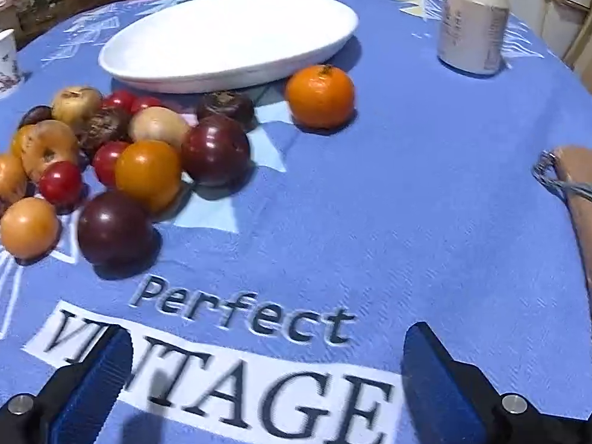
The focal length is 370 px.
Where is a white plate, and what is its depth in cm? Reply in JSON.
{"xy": [235, 40], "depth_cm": 35.9}
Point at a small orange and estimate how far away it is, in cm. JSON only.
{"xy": [319, 94], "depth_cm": 21.9}
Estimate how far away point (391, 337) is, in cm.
13.8
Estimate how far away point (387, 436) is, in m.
0.110
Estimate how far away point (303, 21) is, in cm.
36.3
